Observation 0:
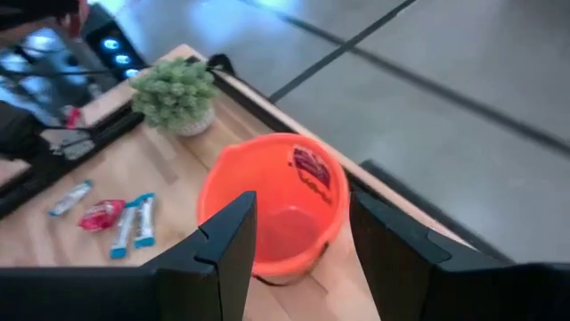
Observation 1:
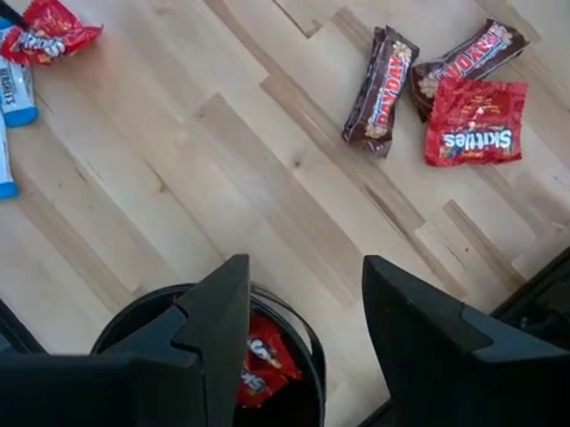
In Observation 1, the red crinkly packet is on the right.
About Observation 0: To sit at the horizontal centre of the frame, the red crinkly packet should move right.
